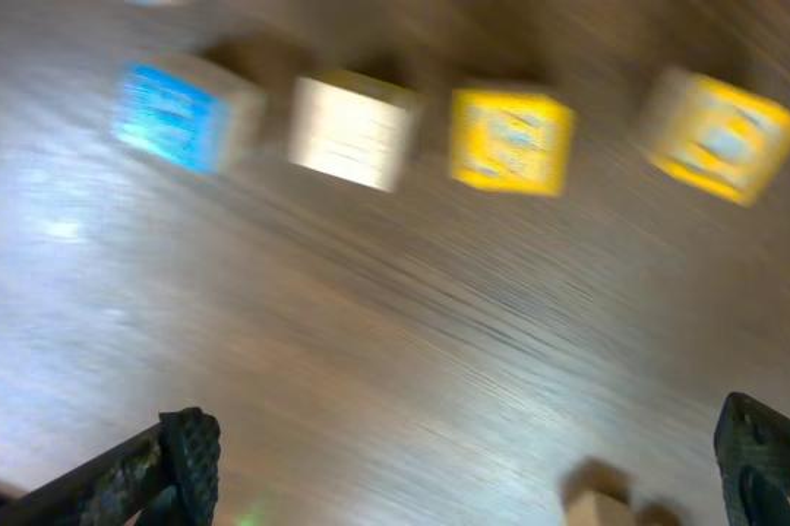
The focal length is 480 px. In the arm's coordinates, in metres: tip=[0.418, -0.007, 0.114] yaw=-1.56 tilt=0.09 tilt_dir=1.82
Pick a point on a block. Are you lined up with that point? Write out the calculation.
Block: at (190, 108)
Going straight down, the gripper lands at: (475, 212)
Error right in the image ≈ -0.097 m
Error up in the image ≈ 0.046 m
Image right, in the arm's axes = (cos(yaw), sin(yaw)) = (cos(-1.56), sin(-1.56)) = (0.011, -1.000)
Image up, in the arm's axes = (-sin(yaw), cos(yaw)) = (1.000, 0.011)
Move = error right × image right + error up × image up = -0.097 × (0.011, -1.000) + 0.046 × (1.000, 0.011) = (0.045, 0.098) m
Target = tip + move = (0.418, -0.007) + (0.045, 0.098) = (0.463, 0.091) m
Distance to move = √(0.045² + 0.098²) = 0.108 m
Lined up (within 0.02 m)? 0.108 ≥ 0.02, so no
